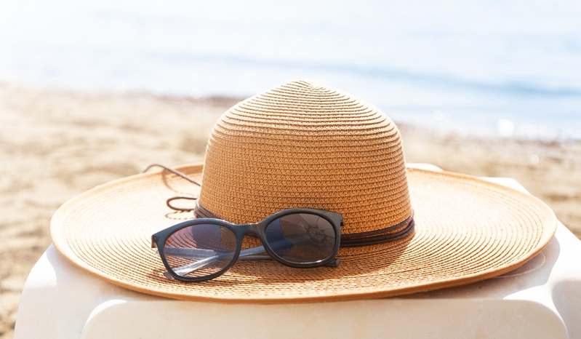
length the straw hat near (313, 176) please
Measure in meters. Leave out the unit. 0.390
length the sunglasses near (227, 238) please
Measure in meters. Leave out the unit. 0.138
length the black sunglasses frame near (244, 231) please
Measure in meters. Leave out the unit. 0.141
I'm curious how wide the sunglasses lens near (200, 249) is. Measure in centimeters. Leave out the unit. 5.5
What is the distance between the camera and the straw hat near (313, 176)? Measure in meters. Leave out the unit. 0.573
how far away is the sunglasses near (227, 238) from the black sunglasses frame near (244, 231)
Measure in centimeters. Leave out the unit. 1.9
